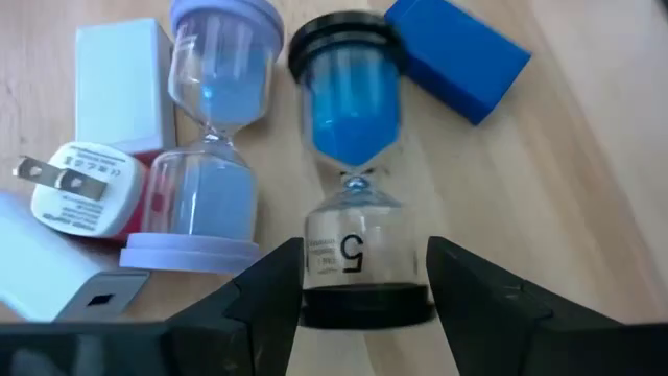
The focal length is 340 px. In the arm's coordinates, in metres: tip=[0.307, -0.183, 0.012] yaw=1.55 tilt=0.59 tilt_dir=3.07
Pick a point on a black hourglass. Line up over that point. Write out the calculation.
Black hourglass: at (355, 188)
Spot straight below the gripper: (368, 250)
Gap right in the picture ≈ -0.004 m
Gap up in the picture ≈ 0.020 m
Picture right, in the arm's axes = (cos(yaw), sin(yaw)) = (cos(1.55), sin(1.55)) = (0.021, 1.000)
Picture up, in the arm's axes = (-sin(yaw), cos(yaw)) = (-1.000, 0.021)
Move = gap right × picture right + gap up × picture up = -0.004 × (0.021, 1.000) + 0.020 × (-1.000, 0.021) = (-0.020, -0.004) m
New position = tip + move = (0.307, -0.183) + (-0.020, -0.004) = (0.287, -0.187) m
Length of the move = √((-0.020)² + (-0.004)²) = 0.02040 m
Lined up already (within 0.02 m)? 0.02040 ≥ 0.02, so no
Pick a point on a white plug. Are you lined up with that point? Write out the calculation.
White plug: at (78, 193)
Spot straight below the gripper: (368, 250)
Gap right in the picture ≈ -0.090 m
Gap up in the picture ≈ 0.016 m
Picture right, in the arm's axes = (cos(yaw), sin(yaw)) = (cos(1.55), sin(1.55)) = (0.021, 1.000)
Picture up, in the arm's axes = (-sin(yaw), cos(yaw)) = (-1.000, 0.021)
Move = gap right × picture right + gap up × picture up = -0.090 × (0.021, 1.000) + 0.016 × (-1.000, 0.021) = (-0.018, -0.090) m
New position = tip + move = (0.307, -0.183) + (-0.018, -0.090) = (0.289, -0.273) m
Length of the move = √((-0.018)² + (-0.090)²) = 0.092 m
Lined up (within 0.02 m)? 0.092 ≥ 0.02, so no
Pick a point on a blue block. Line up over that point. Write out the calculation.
Blue block: at (454, 56)
Spot straight below the gripper: (368, 250)
Gap right in the picture ≈ 0.039 m
Gap up in the picture ≈ 0.080 m
Picture right, in the arm's axes = (cos(yaw), sin(yaw)) = (cos(1.55), sin(1.55)) = (0.021, 1.000)
Picture up, in the arm's axes = (-sin(yaw), cos(yaw)) = (-1.000, 0.021)
Move = gap right × picture right + gap up × picture up = 0.039 × (0.021, 1.000) + 0.080 × (-1.000, 0.021) = (-0.079, 0.041) m
New position = tip + move = (0.307, -0.183) + (-0.079, 0.041) = (0.228, -0.142) m
Length of the move = √((-0.079)² + 0.041²) = 0.089 m
Lined up already (within 0.02 m)? 0.089 ≥ 0.02, so no
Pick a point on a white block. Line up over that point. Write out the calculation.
White block: at (123, 84)
Spot straight below the gripper: (368, 250)
Gap right in the picture ≈ -0.094 m
Gap up in the picture ≈ 0.065 m
Picture right, in the arm's axes = (cos(yaw), sin(yaw)) = (cos(1.55), sin(1.55)) = (0.021, 1.000)
Picture up, in the arm's axes = (-sin(yaw), cos(yaw)) = (-1.000, 0.021)
Move = gap right × picture right + gap up × picture up = -0.094 × (0.021, 1.000) + 0.065 × (-1.000, 0.021) = (-0.067, -0.093) m
New position = tip + move = (0.307, -0.183) + (-0.067, -0.093) = (0.240, -0.276) m
Length of the move = √((-0.067)² + (-0.093)²) = 0.115 m
Lined up already (within 0.02 m)? 0.115 ≥ 0.02, so no
